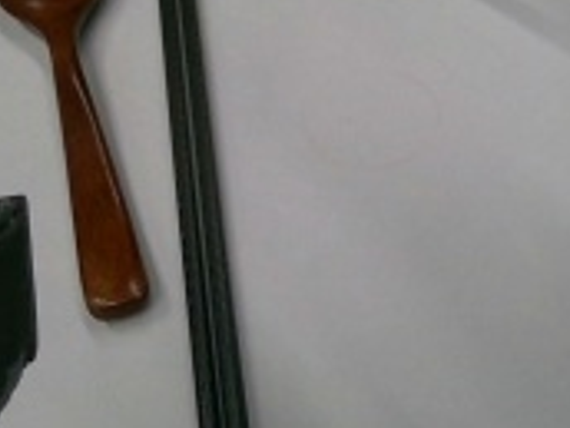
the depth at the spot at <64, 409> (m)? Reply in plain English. The estimated depth of the spot at <64, 409> from the camera is 0.164 m.
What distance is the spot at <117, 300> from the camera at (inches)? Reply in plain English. Measured from the camera, the spot at <117, 300> is 6.7 in away.
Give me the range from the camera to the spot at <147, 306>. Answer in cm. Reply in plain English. Measured from the camera, the spot at <147, 306> is 17.7 cm away.
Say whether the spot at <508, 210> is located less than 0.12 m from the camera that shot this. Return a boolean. False
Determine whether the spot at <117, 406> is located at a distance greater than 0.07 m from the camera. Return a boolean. True
